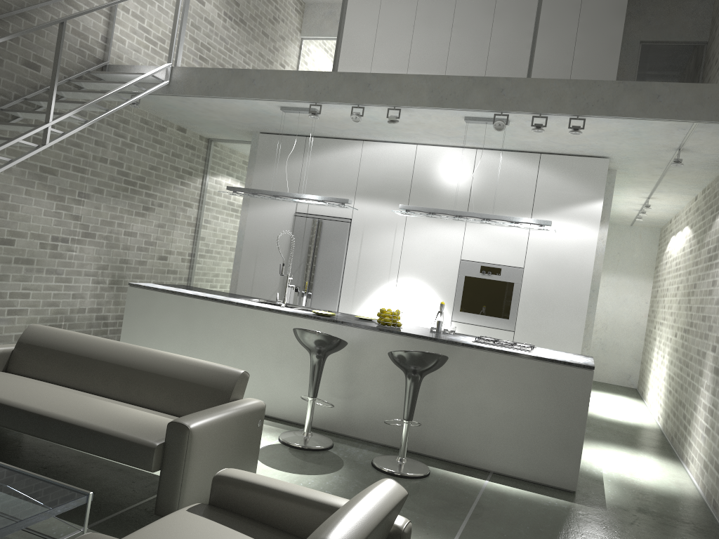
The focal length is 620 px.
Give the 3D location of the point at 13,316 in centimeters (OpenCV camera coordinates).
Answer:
(-351, 47, 631)

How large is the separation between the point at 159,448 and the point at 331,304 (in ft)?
14.3

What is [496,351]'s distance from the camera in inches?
196

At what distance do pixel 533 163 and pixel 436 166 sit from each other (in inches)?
42.4

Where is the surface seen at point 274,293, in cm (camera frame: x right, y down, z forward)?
(-106, 29, 778)

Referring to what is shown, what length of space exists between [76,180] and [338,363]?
3.70 meters

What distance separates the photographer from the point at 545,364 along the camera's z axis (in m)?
4.84

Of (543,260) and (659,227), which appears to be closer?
(543,260)

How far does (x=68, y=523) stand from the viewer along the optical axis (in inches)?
111

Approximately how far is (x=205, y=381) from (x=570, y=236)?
14.2 feet

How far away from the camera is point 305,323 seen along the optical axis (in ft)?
18.2

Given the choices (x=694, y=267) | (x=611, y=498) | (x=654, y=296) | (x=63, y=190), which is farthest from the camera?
(x=654, y=296)

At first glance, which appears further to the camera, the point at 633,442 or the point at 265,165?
the point at 265,165

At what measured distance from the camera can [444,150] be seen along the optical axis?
23.4 feet

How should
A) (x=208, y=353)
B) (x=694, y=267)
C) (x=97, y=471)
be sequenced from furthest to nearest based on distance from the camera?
(x=694, y=267), (x=208, y=353), (x=97, y=471)

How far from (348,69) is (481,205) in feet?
13.6

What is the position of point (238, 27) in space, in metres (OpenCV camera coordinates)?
(-1.81, -3.62, 9.29)

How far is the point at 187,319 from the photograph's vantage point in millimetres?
5962

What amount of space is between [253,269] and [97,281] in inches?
72.5

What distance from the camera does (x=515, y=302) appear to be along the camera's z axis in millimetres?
6786

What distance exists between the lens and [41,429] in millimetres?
3429

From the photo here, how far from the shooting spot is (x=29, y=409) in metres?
3.48
